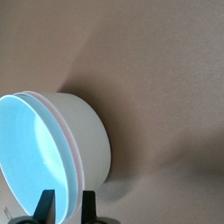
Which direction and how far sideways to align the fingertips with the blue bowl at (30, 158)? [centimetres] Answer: left by 5.0 centimetres
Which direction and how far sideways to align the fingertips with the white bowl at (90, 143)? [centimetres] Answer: right by 1.5 centimetres
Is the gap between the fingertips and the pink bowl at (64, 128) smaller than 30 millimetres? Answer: nope
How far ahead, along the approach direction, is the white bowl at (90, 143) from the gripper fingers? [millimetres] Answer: approx. 54 millimetres
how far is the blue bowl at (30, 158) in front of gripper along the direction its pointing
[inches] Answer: approx. 5.0 inches
